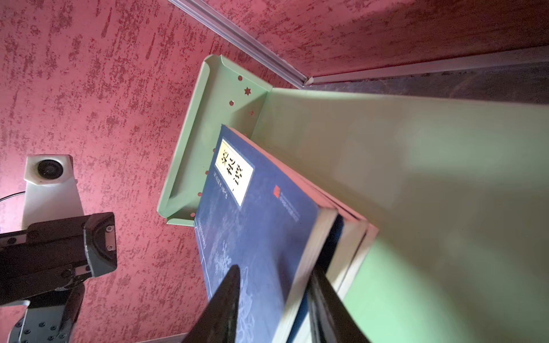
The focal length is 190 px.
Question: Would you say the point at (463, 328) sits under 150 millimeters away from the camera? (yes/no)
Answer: Yes

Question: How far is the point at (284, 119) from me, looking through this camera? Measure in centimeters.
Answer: ~21.4 centimeters

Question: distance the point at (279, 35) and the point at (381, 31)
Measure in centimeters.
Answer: ~25.1 centimeters

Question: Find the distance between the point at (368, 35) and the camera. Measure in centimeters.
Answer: ~37.9 centimeters

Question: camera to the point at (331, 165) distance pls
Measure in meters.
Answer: ~0.147 meters

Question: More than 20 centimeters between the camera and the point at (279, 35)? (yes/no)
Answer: Yes

